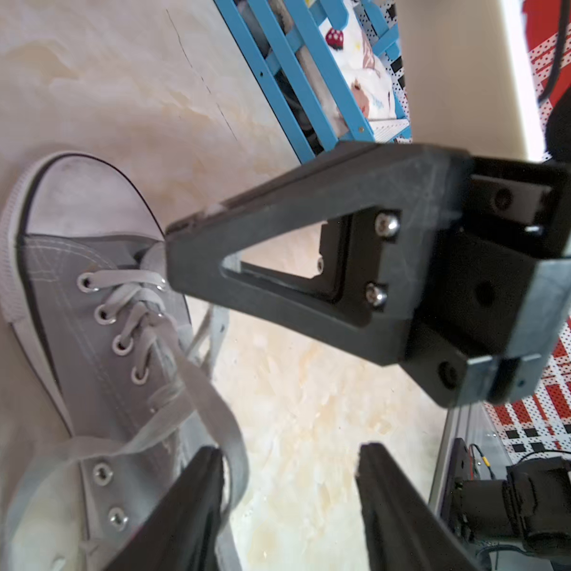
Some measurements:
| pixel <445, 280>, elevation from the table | 17.6 centimetres |
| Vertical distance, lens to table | 19.9 centimetres |
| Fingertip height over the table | 12.5 centimetres |
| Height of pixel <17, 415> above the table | 0.0 centimetres |
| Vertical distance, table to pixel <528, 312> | 19.2 centimetres |
